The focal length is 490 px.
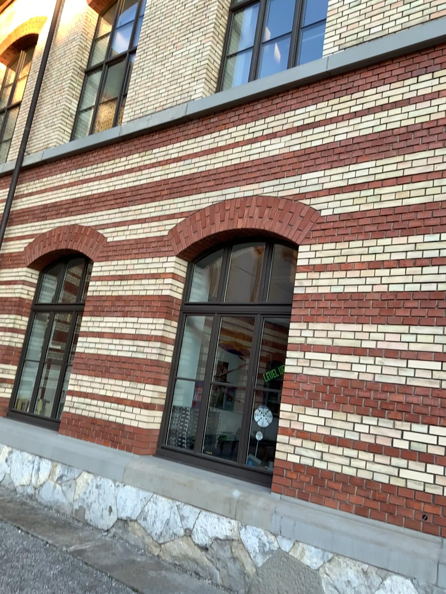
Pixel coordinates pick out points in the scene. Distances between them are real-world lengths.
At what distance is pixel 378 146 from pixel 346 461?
287 centimetres

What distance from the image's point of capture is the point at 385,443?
3.93m

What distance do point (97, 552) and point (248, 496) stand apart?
1.52 metres

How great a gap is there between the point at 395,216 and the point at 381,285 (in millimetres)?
633

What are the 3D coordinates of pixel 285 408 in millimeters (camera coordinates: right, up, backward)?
(581, -1078, -4516)

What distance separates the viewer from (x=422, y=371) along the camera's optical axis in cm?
387

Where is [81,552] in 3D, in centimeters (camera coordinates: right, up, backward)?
(-130, -242, -456)

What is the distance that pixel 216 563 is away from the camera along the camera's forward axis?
442 centimetres

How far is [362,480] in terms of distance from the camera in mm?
3951

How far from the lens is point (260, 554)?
4.20 meters

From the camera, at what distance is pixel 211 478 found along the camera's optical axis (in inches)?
189

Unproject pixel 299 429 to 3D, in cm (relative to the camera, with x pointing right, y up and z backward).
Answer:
(69, -124, -441)

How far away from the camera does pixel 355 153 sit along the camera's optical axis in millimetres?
4789

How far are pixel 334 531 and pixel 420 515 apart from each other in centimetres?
68

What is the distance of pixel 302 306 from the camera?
4703mm

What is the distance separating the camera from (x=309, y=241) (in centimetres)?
484

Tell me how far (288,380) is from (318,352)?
39 cm
